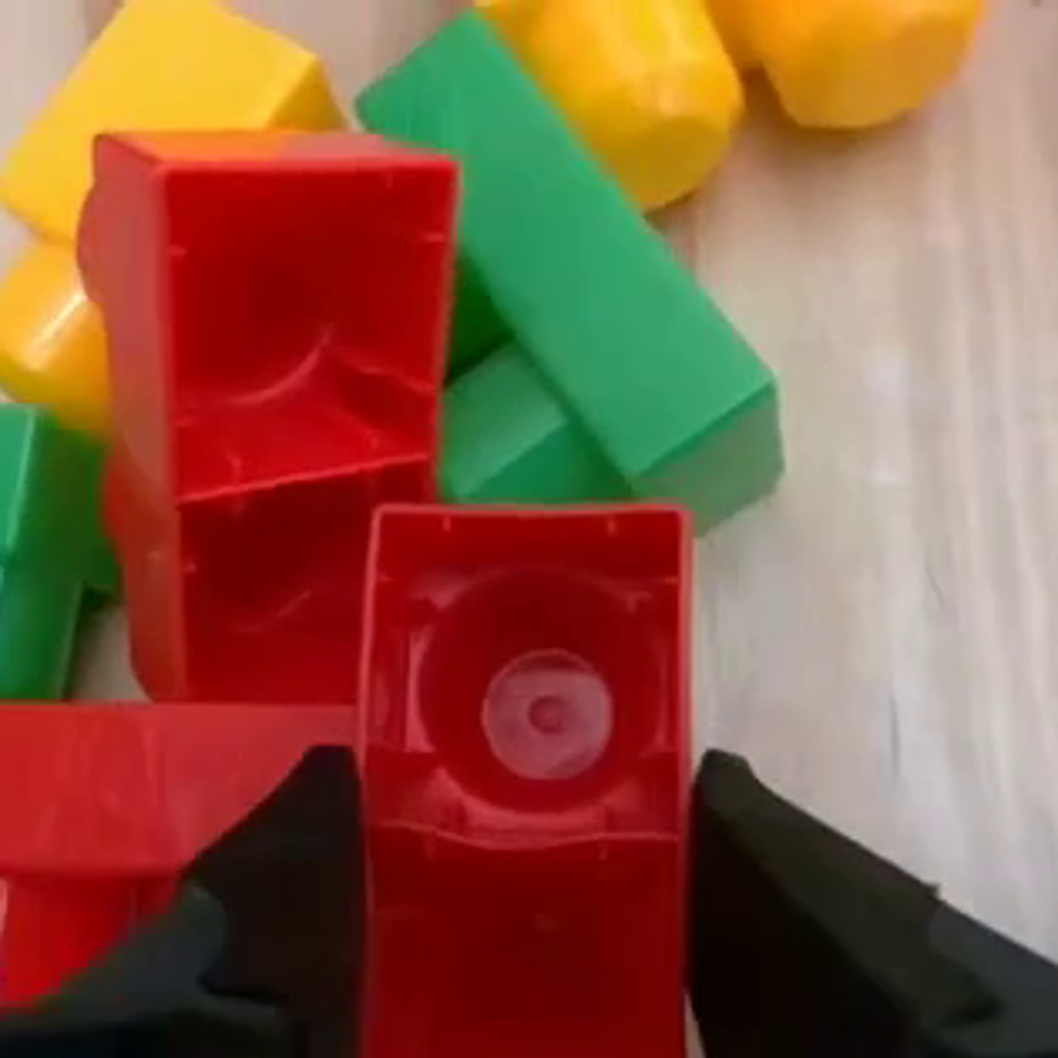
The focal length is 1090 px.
> Pulling a string tight with the hollow red block at pixel (x=260, y=236) as the anchor and the long green block at pixel (x=606, y=307) as the far end, which way does it stretch in the image, left or right?
Right
> Reading the objects left to right like words in a sentence, does the yellow block at pixel (x=186, y=68) come after or before the glossy studded red block at pixel (x=522, y=737)?
Before
> From the camera's view, the space between the glossy studded red block at pixel (x=522, y=737) and the yellow block at pixel (x=186, y=68) lies on which side of the glossy studded red block at pixel (x=522, y=737), right or left?
Left
> To get the hollow red block at pixel (x=260, y=236) more centred, should the arm rotate the camera a bit left?
Yes
